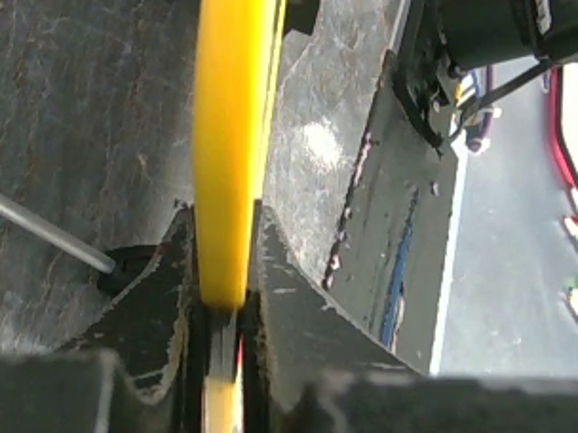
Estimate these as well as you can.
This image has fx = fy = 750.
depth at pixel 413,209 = 467mm
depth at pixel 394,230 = 439mm
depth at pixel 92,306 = 233mm
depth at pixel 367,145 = 426mm
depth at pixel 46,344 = 216mm
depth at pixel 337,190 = 390mm
